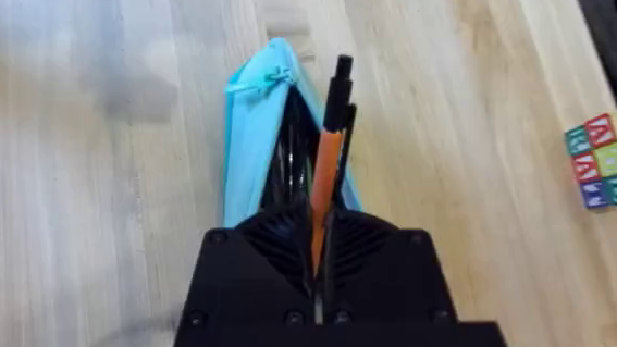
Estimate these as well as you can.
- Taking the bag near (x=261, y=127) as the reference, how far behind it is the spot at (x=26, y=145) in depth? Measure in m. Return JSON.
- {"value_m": 0.049}
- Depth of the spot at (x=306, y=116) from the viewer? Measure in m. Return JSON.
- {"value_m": 0.338}
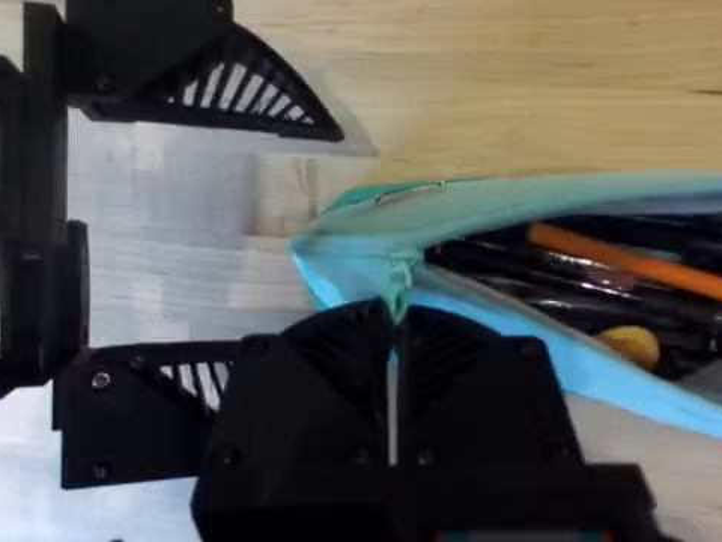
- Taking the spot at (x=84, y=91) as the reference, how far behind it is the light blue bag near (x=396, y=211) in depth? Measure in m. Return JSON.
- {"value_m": 0.045}
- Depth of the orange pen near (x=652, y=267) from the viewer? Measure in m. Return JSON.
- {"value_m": 0.241}
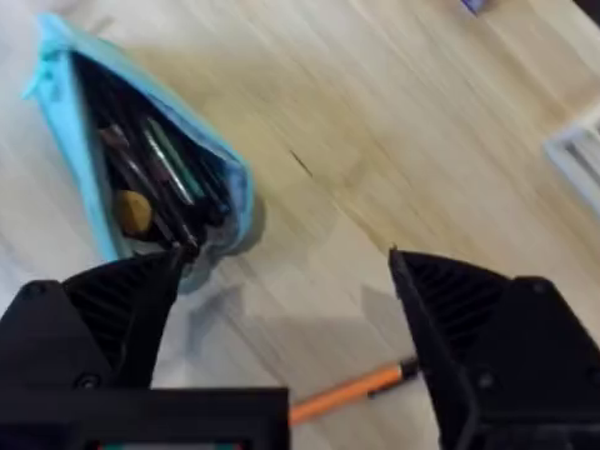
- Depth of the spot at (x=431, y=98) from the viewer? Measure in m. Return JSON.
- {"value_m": 0.423}
